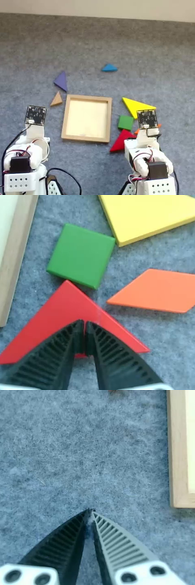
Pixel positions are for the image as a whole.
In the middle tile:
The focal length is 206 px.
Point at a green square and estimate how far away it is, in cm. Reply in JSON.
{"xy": [81, 255], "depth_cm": 13.3}
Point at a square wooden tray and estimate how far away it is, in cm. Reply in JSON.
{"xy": [13, 268], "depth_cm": 13.2}
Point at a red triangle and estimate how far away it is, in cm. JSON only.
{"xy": [47, 330], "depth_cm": 12.7}
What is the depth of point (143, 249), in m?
0.143
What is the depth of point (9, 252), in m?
0.134
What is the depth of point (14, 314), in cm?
13.8
